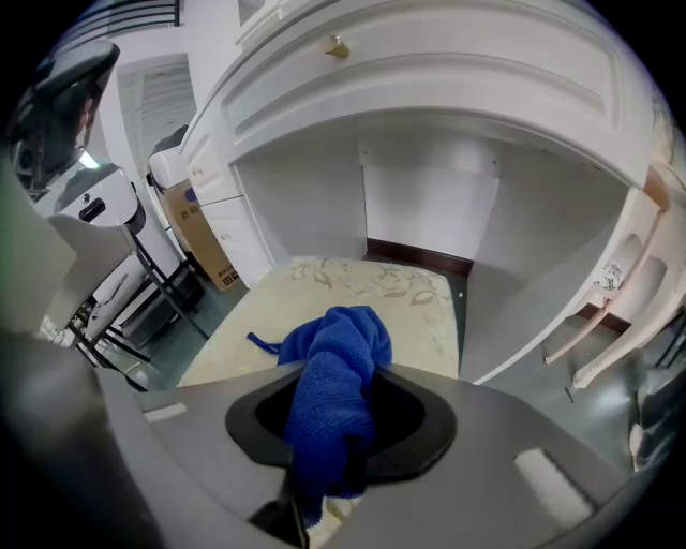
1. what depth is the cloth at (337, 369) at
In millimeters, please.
Approximately 80 millimeters.
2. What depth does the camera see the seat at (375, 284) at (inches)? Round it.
Around 7 inches.
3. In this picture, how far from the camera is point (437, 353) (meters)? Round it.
Point (437, 353) sits about 0.11 meters away.
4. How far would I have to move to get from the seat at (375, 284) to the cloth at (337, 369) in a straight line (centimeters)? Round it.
Looks like 11 centimeters.
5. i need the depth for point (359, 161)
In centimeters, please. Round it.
Somewhere near 64 centimeters.
